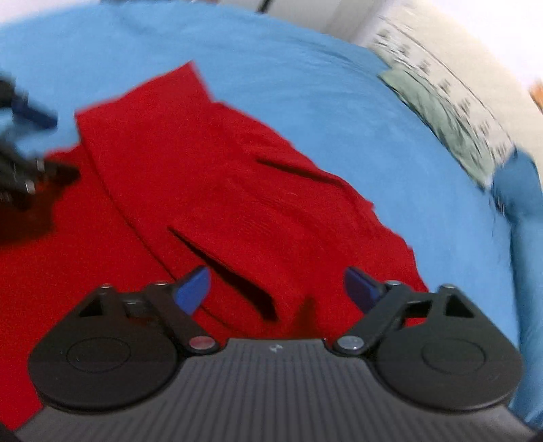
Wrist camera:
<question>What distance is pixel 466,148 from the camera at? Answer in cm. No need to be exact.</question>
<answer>72 centimeters.</answer>
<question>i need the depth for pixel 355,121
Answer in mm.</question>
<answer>421 millimeters.</answer>
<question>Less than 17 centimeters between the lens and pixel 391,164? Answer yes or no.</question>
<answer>No.</answer>
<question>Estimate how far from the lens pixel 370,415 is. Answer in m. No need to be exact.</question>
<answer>0.03 meters.</answer>
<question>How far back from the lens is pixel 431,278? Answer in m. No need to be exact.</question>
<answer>0.26 meters.</answer>
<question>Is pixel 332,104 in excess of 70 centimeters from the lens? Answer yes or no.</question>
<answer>No.</answer>
